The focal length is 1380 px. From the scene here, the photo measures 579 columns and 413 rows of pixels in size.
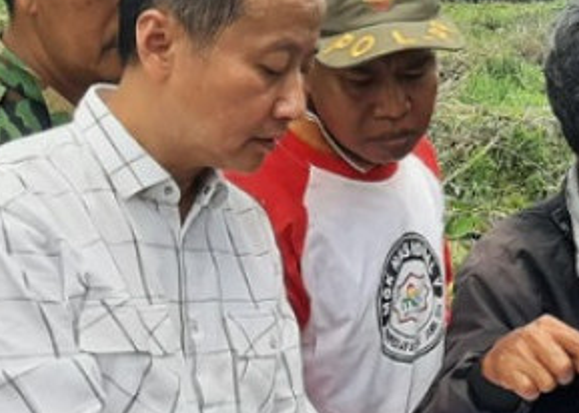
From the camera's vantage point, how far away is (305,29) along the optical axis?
1688 millimetres

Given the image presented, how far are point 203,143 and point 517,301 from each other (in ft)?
2.09

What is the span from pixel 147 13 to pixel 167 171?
19cm

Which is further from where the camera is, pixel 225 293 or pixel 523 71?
pixel 523 71

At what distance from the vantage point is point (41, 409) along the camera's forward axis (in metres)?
1.53

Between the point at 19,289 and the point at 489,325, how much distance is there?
79 cm

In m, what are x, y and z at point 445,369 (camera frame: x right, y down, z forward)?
(0.23, 0.24, 2.05)

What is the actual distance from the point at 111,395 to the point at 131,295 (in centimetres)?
12

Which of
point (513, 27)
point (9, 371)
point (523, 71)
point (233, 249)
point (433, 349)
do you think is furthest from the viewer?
point (513, 27)

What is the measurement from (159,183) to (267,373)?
29cm

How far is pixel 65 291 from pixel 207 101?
28 cm

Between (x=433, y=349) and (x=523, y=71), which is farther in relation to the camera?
(x=523, y=71)

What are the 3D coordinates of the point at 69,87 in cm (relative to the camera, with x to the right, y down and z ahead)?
(-36, -19, 231)

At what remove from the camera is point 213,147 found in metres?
1.68

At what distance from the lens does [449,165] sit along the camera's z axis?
843 cm

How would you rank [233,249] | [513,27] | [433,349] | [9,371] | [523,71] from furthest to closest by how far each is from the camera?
[513,27] → [523,71] → [433,349] → [233,249] → [9,371]

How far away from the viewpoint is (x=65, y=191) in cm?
165

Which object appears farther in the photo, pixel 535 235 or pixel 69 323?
pixel 535 235

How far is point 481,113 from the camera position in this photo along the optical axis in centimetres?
1054

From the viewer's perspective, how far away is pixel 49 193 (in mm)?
1642

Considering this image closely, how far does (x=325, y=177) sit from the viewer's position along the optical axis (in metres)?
2.17

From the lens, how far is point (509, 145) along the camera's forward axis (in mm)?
8599

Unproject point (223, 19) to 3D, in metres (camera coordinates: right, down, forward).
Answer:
(-0.08, -0.22, 1.65)
